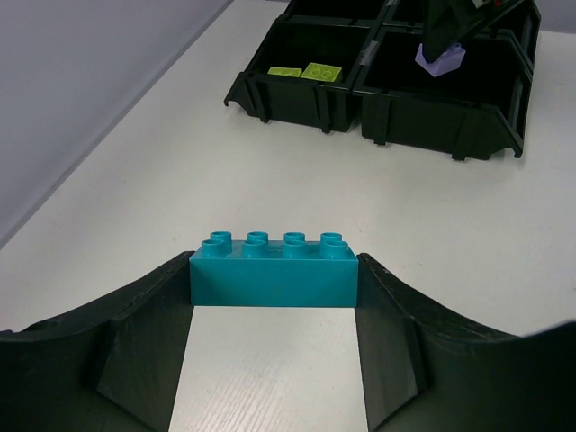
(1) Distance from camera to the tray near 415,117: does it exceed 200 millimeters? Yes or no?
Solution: Yes
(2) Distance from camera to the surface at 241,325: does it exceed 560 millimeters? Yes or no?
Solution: No
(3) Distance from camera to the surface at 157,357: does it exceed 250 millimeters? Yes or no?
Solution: No
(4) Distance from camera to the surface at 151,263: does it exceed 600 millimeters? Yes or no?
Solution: No
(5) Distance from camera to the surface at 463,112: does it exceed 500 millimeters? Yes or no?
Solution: No
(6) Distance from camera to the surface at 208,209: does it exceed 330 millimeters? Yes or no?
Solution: Yes
